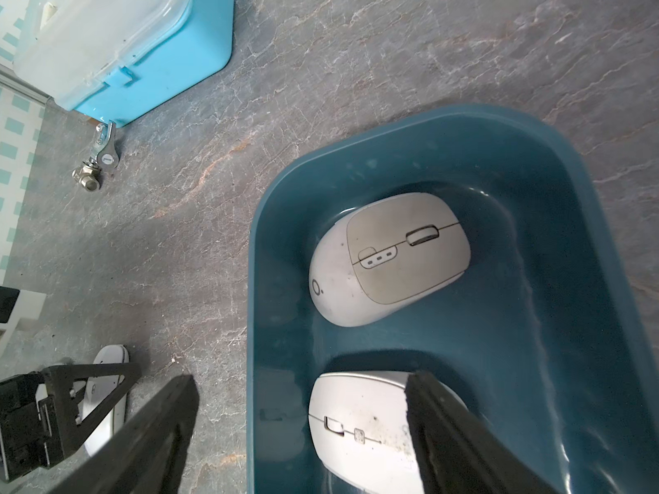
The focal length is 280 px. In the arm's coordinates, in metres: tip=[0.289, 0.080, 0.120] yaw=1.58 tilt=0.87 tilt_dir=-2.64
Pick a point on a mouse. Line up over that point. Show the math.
Mouse: pixel (393, 251)
Where the gripper would land: (379, 361)
Offset right in the picture ≈ 0.022 m
Offset up in the picture ≈ 0.061 m
Picture right, in the arm's axes = (cos(yaw), sin(yaw)) = (cos(1.58), sin(1.58)) = (-0.009, 1.000)
Picture up, in the arm's axes = (-sin(yaw), cos(yaw)) = (-1.000, -0.009)
Move = offset right × picture right + offset up × picture up = 0.022 × (-0.009, 1.000) + 0.061 × (-1.000, -0.009) = (-0.061, 0.021) m
New position = tip + move = (0.289, 0.080) + (-0.061, 0.021) = (0.228, 0.101) m
Length of the move = √((-0.061)² + 0.021²) = 0.065 m
Lined up before the move (within 0.02 m)? 0.065 ≥ 0.02, so no
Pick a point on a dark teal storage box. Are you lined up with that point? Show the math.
Dark teal storage box: pixel (530, 335)
Where the gripper would land: (379, 361)
Offset right in the picture ≈ 0.083 m
Offset up in the picture ≈ 0.017 m
Picture right, in the arm's axes = (cos(yaw), sin(yaw)) = (cos(1.58), sin(1.58)) = (-0.009, 1.000)
Picture up, in the arm's axes = (-sin(yaw), cos(yaw)) = (-1.000, -0.009)
Move = offset right × picture right + offset up × picture up = 0.083 × (-0.009, 1.000) + 0.017 × (-1.000, -0.009) = (-0.018, 0.083) m
New position = tip + move = (0.289, 0.080) + (-0.018, 0.083) = (0.271, 0.163) m
Length of the move = √((-0.018)² + 0.083²) = 0.085 m
Lined up (within 0.02 m)? 0.085 ≥ 0.02, so no
